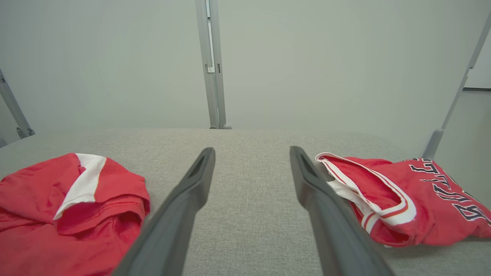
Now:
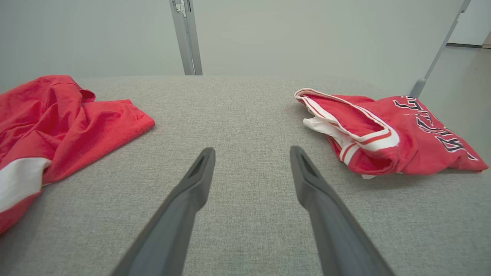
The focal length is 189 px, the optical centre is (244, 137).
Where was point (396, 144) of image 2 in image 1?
[413, 218]
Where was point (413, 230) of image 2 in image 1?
out of view
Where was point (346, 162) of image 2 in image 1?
[368, 231]
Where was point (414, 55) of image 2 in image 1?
[429, 107]
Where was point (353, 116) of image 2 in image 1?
[371, 182]
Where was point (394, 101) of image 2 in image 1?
[410, 165]
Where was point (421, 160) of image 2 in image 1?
[439, 231]
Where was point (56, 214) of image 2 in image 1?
hidden
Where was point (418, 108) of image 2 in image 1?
[434, 171]
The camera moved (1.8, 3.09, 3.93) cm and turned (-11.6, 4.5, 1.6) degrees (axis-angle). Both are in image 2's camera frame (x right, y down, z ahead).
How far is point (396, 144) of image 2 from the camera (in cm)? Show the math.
Same point in image 1: (413, 218)
Lens distortion: too large to triangulate
Estimated depth ≈ 16.5 cm
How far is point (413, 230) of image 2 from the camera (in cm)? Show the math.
Same point in image 1: out of view, so can't triangulate
Estimated depth ≈ 16.6 cm
